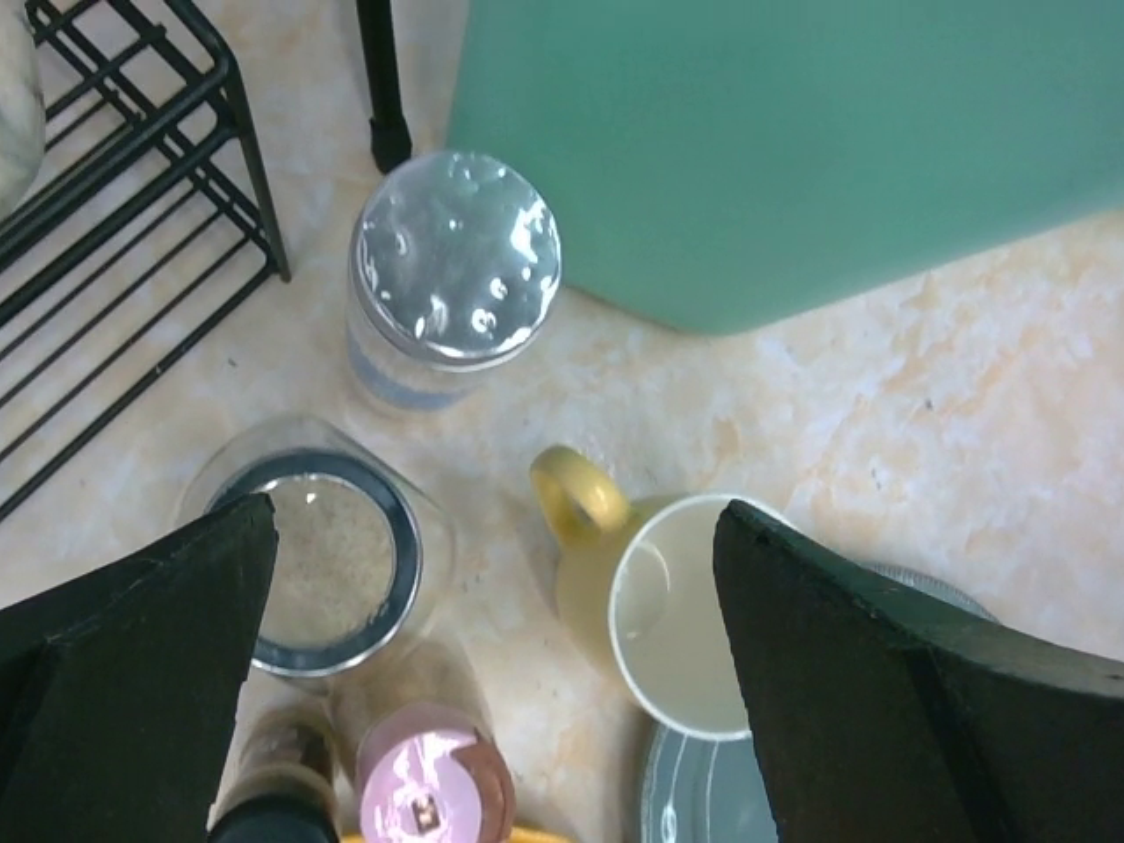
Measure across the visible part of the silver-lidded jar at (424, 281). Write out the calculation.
Physical size ≈ 5.5 cm
Endpoints: (350, 281), (559, 281)
Size in pixels = 559 - 350 = 209 px
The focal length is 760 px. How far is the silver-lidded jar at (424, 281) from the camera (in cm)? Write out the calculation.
Depth = focal length · physical size / size in pixels = 760 · 5.5 / 209 = 20.0 cm
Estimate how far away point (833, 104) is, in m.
0.166
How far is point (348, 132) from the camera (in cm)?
35.3
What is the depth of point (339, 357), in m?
0.341
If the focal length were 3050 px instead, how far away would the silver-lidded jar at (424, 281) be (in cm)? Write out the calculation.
Depth = focal length · physical size / size in pixels = 3050 · 5.5 / 209 = 80.3 cm
